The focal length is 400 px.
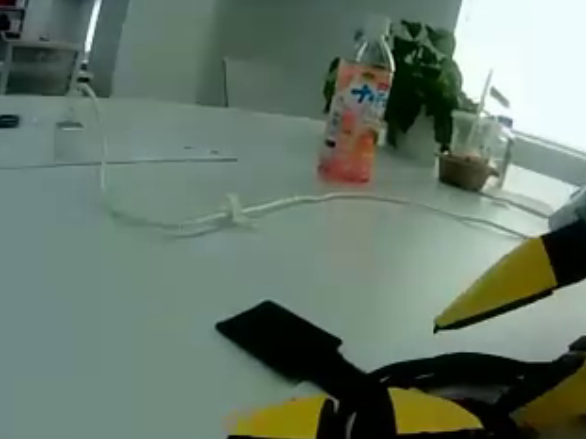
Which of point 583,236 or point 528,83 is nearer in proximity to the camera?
point 583,236

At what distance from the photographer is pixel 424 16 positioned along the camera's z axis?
2.28 m

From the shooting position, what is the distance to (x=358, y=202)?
401 mm

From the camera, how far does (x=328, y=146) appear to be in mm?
446

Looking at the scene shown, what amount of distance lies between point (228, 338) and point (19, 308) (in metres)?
0.09

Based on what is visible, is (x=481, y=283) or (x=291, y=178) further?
(x=291, y=178)

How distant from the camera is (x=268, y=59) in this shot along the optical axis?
3217 mm

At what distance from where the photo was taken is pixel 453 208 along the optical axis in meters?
0.45

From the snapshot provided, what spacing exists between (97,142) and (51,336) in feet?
1.18

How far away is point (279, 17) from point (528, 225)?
3.20 metres

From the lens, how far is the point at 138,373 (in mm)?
127

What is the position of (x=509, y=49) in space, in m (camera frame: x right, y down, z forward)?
(1.261, -1.013, 1.960)

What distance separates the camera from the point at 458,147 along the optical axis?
0.61 meters

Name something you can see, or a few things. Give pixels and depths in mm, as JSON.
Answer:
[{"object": "bottle", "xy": [357, 110], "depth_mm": 421}]

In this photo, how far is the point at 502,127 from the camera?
591mm

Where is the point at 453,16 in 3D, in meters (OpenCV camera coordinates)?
(0.983, -1.300, 2.150)

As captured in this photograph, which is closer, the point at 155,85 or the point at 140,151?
the point at 140,151

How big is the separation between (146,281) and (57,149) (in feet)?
0.76
